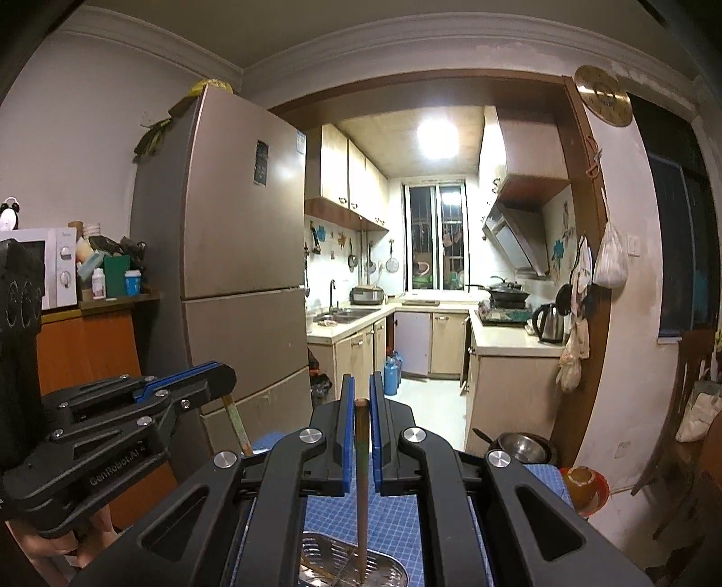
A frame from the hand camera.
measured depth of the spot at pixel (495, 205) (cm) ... 174.1
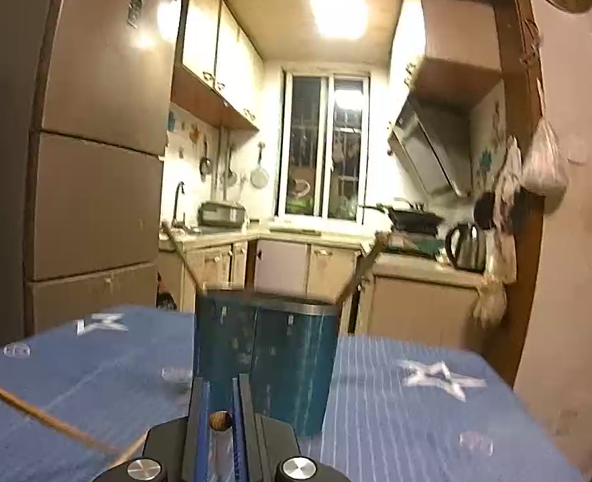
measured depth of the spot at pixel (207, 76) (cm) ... 224.4
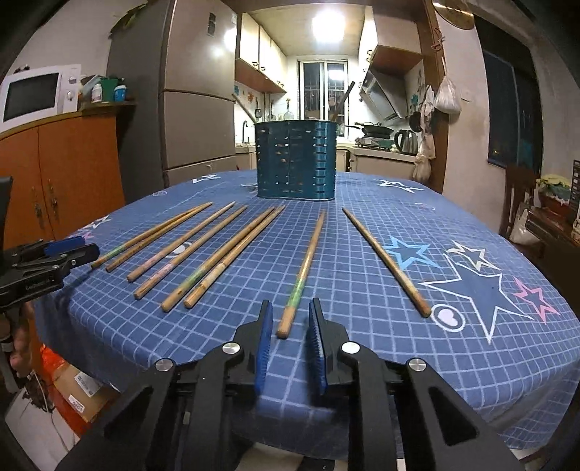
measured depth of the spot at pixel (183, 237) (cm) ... 24.1
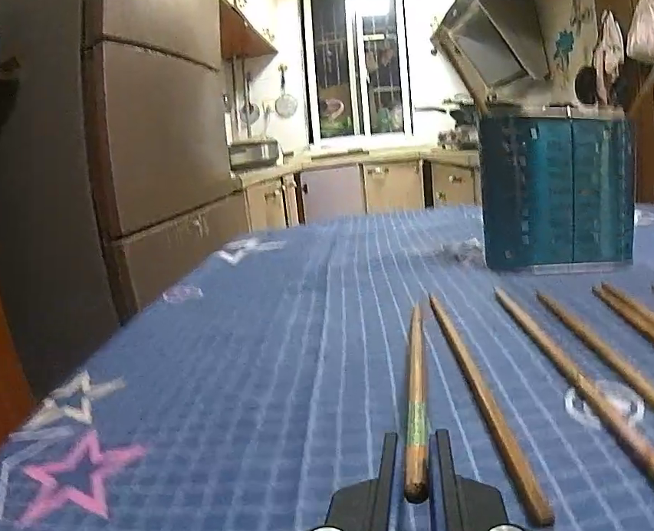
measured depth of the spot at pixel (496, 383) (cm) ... 21.3
